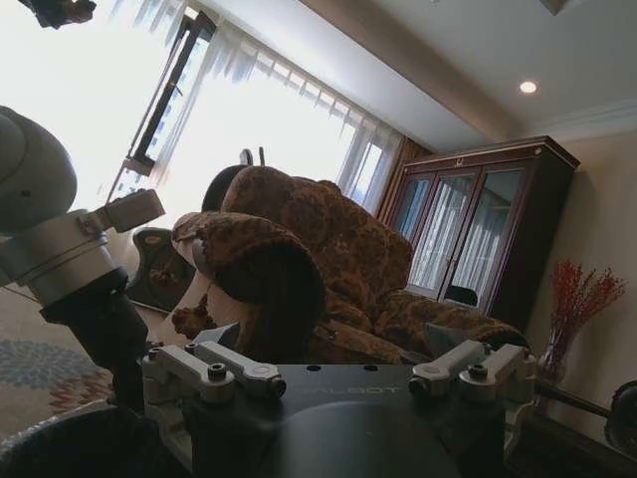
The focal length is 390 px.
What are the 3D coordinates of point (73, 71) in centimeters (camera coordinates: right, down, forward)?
(-184.4, -131.1, 295.6)

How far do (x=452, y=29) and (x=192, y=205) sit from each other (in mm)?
2413

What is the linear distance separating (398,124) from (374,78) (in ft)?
2.651

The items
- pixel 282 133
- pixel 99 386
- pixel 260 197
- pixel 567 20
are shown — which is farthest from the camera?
pixel 282 133

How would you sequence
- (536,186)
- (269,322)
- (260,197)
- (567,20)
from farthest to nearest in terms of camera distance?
(536,186) → (567,20) → (260,197) → (269,322)

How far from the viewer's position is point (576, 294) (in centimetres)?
241.9

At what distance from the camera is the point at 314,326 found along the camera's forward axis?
106.5cm

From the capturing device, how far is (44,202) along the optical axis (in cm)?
28.9

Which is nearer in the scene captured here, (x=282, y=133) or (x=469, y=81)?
(x=469, y=81)

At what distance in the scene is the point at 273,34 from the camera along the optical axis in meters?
3.250

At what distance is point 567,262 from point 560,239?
17.22 inches

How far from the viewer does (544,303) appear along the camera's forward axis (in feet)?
8.997

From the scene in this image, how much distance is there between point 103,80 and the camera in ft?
9.995

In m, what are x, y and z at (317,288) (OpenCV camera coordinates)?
(0.008, 0.121, 1.028)

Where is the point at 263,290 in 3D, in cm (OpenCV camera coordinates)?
(-13.2, 12.6, 101.9)

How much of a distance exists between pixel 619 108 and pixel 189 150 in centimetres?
333.7

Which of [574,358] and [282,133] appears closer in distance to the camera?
[574,358]

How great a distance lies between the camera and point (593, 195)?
2.734 m

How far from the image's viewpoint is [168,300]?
137.1cm

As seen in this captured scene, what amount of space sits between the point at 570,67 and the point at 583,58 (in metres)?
0.115

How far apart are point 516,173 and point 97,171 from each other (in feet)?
10.556

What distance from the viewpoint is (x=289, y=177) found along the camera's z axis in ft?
5.600

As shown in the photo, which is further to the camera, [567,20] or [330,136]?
[330,136]
